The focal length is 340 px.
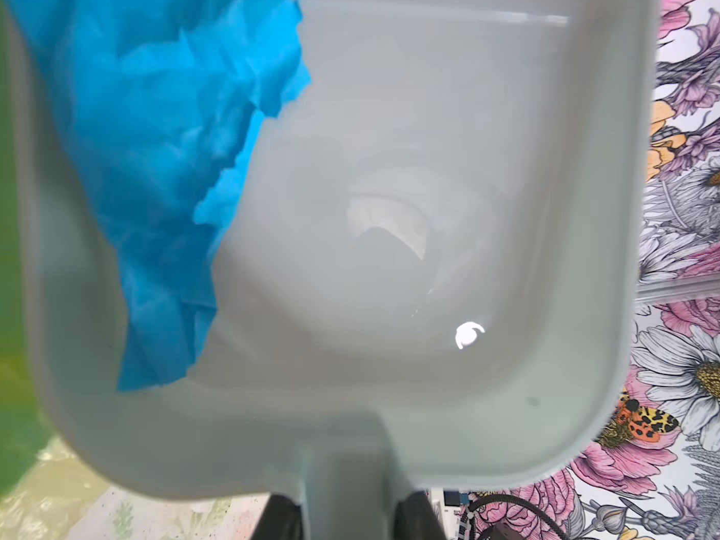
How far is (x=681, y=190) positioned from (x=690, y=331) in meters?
0.425

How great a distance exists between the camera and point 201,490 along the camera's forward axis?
8.5 centimetres

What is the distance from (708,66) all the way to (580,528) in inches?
33.25

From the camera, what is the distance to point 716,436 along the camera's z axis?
0.765 m

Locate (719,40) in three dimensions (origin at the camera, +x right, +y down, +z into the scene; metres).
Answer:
(0.408, -0.243, 0.405)

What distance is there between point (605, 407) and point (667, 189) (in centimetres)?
69.8

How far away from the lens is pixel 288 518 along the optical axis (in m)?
0.074

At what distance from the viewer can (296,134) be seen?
79 millimetres

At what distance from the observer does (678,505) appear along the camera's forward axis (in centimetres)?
74.5

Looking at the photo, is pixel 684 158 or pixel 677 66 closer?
pixel 677 66

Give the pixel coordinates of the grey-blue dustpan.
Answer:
(400, 236)

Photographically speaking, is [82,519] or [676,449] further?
[676,449]

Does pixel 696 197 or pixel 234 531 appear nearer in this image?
pixel 234 531

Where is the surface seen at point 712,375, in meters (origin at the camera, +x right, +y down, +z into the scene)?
(0.786, 0.220, 0.805)

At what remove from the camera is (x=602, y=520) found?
2.553 feet

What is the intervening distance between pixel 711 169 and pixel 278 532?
784 mm

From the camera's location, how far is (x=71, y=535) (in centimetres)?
31.3

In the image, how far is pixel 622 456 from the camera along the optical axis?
2.649 feet

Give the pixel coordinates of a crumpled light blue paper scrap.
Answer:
[156, 157]
